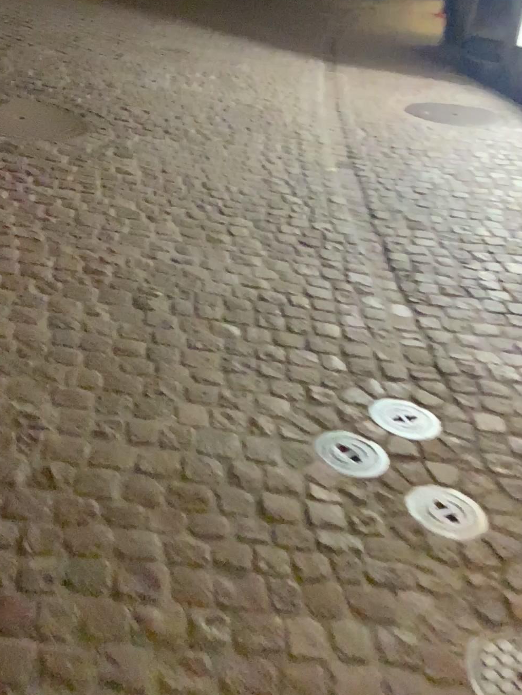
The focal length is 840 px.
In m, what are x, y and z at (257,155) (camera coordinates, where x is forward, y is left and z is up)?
(4.51, 0.02, 1.02)

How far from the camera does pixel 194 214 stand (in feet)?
11.7

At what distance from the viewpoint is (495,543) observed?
204cm

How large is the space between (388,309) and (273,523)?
1360 millimetres

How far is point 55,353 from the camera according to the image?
7.77ft

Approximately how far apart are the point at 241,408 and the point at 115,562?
72cm

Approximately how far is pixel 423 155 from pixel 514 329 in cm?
223

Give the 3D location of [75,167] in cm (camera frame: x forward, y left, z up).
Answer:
(376, 83, 81)

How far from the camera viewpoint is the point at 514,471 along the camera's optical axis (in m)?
2.32

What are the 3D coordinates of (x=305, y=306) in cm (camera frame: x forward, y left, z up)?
(300, -16, 15)

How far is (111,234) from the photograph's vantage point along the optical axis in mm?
3194

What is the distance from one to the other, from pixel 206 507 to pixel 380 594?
0.43 meters

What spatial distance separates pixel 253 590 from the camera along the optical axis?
1735mm

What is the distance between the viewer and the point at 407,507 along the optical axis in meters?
2.10

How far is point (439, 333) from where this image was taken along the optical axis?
3001mm

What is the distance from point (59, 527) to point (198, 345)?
93cm

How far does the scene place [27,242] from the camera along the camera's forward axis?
2969mm
